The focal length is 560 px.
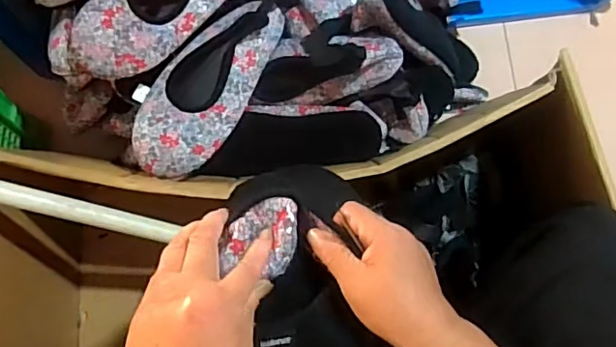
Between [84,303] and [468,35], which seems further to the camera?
[468,35]

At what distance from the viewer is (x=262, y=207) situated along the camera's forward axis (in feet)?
1.480

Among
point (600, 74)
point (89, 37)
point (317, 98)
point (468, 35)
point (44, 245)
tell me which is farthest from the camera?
point (600, 74)

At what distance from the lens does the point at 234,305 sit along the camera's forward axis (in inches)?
15.28

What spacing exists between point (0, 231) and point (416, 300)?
1.954ft

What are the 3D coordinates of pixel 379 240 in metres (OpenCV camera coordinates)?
(0.053, 0.049, 0.413)

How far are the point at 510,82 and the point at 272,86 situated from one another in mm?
492

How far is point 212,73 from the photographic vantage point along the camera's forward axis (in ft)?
2.278

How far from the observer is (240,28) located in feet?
2.246

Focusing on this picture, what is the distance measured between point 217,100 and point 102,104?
0.202m

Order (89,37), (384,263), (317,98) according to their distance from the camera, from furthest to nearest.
1. (317,98)
2. (89,37)
3. (384,263)

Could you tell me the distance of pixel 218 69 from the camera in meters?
0.695

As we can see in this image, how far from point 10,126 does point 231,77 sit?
1.287 feet

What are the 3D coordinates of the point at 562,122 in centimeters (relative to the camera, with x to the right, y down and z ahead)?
(31.3, -6.3, 67.9)

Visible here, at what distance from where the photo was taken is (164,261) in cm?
41.5

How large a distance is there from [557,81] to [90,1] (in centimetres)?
56.0

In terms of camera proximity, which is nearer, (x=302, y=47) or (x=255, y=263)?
(x=255, y=263)

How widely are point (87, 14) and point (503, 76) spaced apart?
0.703 m

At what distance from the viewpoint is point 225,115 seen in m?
0.692

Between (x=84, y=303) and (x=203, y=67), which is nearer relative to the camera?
(x=203, y=67)

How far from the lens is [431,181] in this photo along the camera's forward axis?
853 millimetres

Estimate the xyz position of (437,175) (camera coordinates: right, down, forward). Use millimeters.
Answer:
(196, 3, 847)

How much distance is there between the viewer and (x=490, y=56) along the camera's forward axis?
102.2 centimetres
